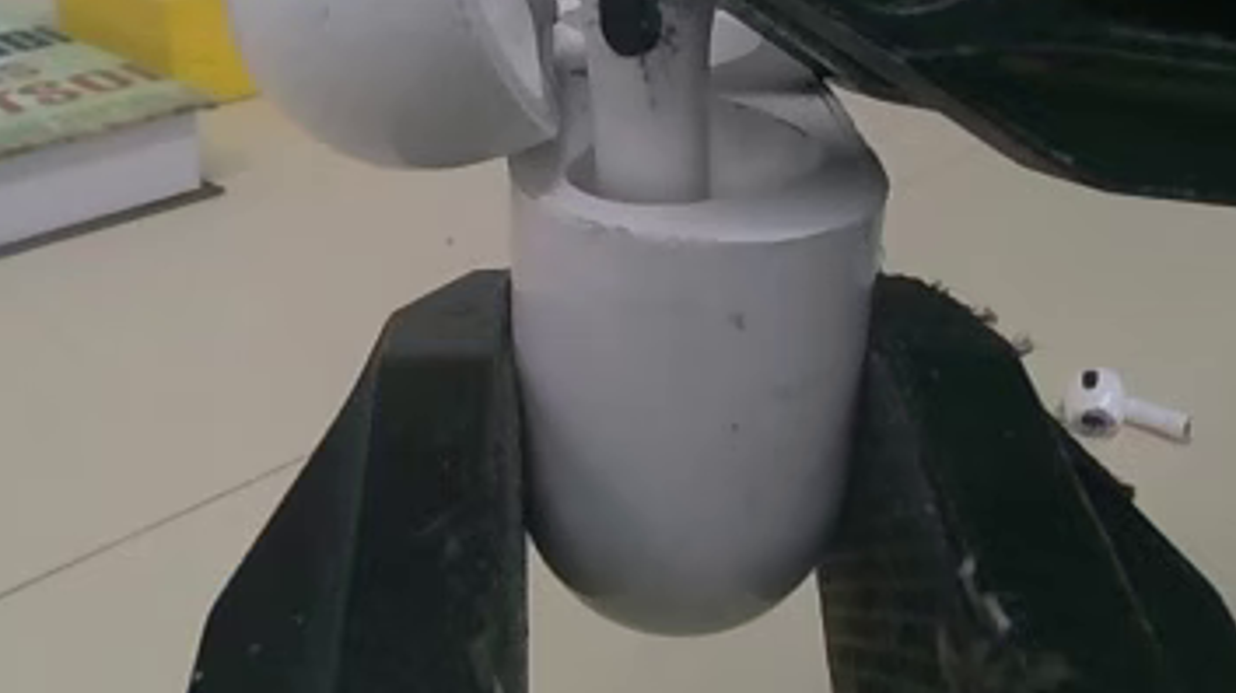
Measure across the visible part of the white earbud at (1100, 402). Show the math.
Physical span ≈ 2.7 cm
Endpoints: (1062, 400), (1163, 407)
Span in pixels = √((1163 − 1062)² + (407 − 400)²) = 101 px
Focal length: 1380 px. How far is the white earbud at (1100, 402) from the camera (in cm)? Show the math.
Distance from the camera = focal length × physical span ÷ span in pixels = 1380 × 2.7 ÷ 101 = 36.9 cm
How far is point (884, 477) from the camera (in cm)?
7.4
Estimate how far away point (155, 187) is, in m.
0.471
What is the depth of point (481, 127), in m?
0.072
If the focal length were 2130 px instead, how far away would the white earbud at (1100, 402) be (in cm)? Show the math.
Distance from the camera = focal length × physical span ÷ span in pixels = 2130 × 2.7 ÷ 101 = 56.9 cm
